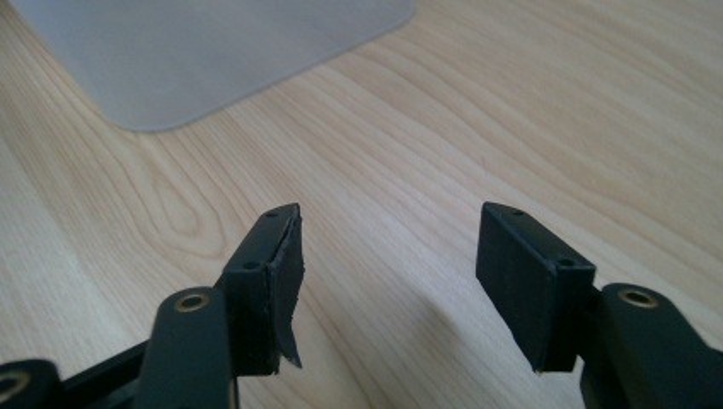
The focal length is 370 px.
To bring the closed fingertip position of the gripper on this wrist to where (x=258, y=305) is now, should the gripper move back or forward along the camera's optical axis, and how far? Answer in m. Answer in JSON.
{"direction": "back", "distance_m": 0.044}

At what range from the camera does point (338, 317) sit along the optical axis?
0.119m

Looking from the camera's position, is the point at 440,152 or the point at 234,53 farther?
the point at 234,53

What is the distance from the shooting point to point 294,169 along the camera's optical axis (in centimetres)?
14.9

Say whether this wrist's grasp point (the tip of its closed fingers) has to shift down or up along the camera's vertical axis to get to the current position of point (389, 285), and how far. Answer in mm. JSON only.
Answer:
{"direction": "down", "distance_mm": 19}

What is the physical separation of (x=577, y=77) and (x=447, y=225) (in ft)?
0.385

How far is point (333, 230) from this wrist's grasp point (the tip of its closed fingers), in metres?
0.029

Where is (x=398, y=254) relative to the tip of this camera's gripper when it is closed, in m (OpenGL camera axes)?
(0.004, -0.009, -0.019)

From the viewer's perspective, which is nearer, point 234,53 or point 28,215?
point 28,215

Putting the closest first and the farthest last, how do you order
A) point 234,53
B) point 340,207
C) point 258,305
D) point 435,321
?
point 258,305 < point 435,321 < point 340,207 < point 234,53

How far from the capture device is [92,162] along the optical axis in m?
0.146

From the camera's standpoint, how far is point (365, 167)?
0.151 metres

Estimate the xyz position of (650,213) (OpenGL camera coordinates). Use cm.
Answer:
(11.5, -0.3, -14.5)

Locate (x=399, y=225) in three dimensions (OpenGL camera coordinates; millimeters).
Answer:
(15, -7, -137)

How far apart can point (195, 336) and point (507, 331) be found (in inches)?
3.84

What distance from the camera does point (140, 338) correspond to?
113mm

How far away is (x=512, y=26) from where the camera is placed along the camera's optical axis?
0.208 metres

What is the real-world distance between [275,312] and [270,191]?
0.261 feet

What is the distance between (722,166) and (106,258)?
0.815ft

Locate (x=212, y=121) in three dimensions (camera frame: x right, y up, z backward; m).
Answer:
(-0.064, 0.036, -0.160)

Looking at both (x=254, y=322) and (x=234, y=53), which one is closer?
(x=254, y=322)

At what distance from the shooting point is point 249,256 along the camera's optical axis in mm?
73

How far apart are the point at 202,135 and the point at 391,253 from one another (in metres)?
0.094

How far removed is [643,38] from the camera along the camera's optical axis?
0.207 metres

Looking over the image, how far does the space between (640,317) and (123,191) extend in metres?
0.159

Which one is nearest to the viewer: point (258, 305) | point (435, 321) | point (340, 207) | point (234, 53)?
point (258, 305)

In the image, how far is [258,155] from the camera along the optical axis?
0.152 meters
